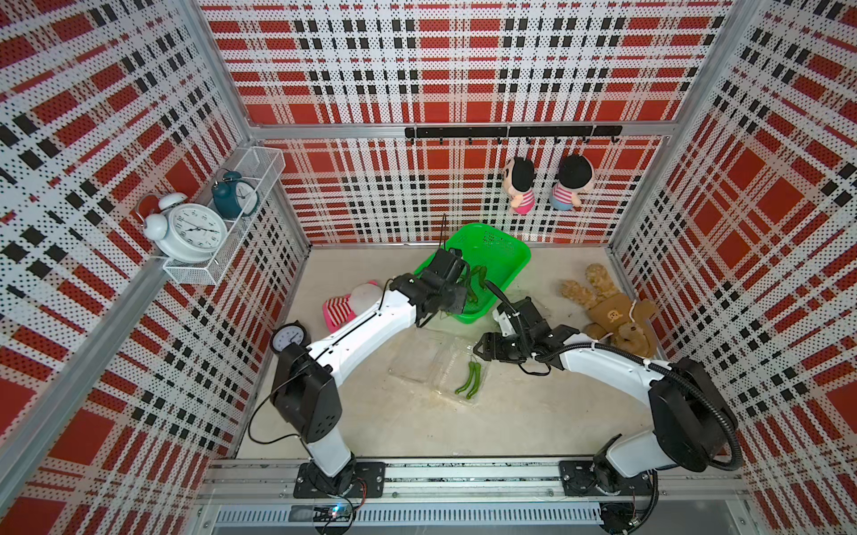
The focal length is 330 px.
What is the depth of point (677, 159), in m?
0.949
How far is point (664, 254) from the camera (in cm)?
101.0
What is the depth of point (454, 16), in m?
0.728
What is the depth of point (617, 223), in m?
1.201
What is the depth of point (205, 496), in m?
0.746
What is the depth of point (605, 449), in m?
0.664
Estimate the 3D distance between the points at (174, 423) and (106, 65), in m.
0.674
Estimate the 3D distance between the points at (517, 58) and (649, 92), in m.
0.370
